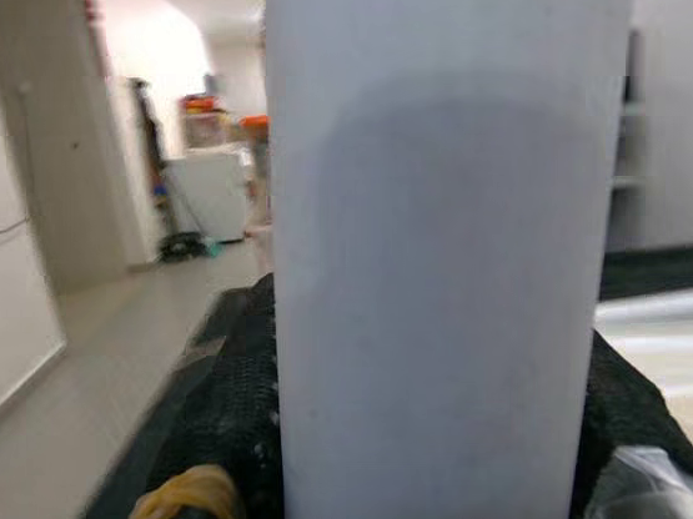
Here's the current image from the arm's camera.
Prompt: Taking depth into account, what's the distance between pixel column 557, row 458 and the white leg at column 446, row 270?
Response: 0.025 metres.

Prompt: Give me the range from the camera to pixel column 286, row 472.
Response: 0.061 metres.

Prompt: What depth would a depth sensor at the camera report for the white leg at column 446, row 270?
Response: 0.054 metres.

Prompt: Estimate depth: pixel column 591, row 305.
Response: 0.061 metres.

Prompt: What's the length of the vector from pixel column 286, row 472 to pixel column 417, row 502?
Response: 0.016 metres.

